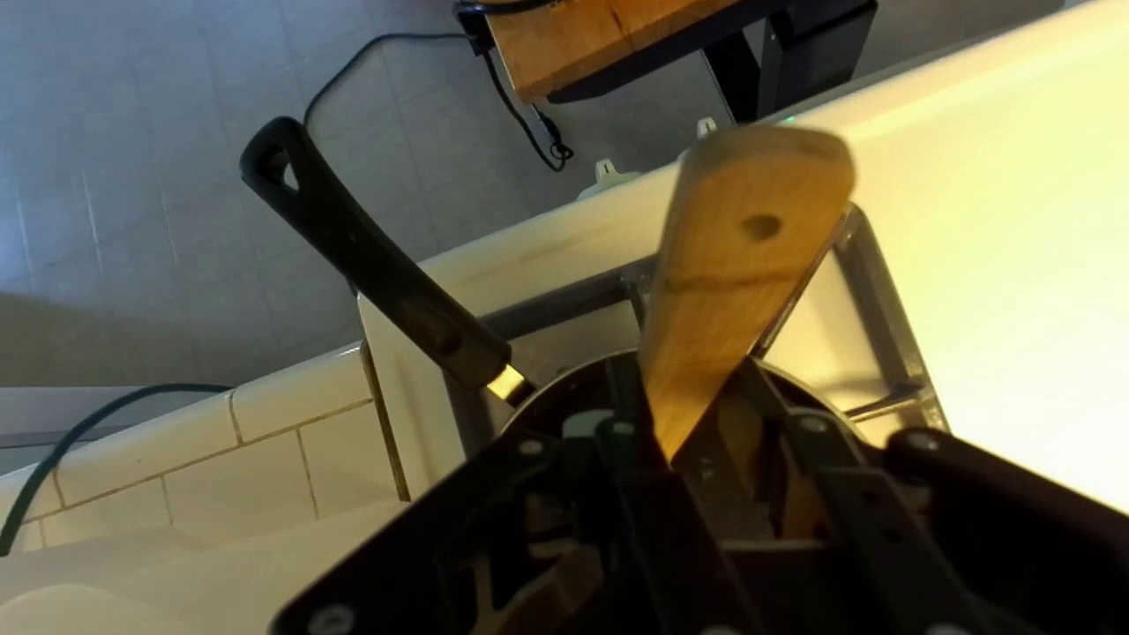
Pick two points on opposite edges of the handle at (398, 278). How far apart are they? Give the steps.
Actual span ≈ 15.2 cm
Opposite edges: (255, 135), (497, 377)
Apparent span = sqrt((497 - 255)^2 + (377 - 135)^2) = 342 px
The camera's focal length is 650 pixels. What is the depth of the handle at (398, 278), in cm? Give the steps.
Distance = focal length * actual span / apparent span = 650 * 15.2 / 342 = 28.9 cm
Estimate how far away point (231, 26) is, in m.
1.759
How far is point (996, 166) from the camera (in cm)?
34.5
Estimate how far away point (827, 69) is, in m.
0.751
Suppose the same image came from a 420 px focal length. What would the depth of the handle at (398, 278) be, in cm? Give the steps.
Distance = focal length * actual span / apparent span = 420 * 15.2 / 342 = 18.7 cm
